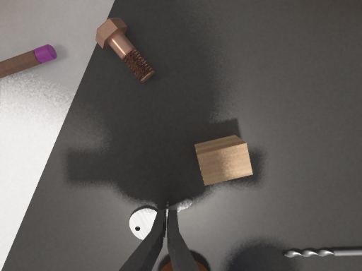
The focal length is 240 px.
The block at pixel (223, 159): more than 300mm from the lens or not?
No

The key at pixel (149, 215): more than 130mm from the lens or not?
Yes

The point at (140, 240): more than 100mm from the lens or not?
Yes

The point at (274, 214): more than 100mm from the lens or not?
Yes

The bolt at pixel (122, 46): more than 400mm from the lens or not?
No

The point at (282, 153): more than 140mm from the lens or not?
Yes

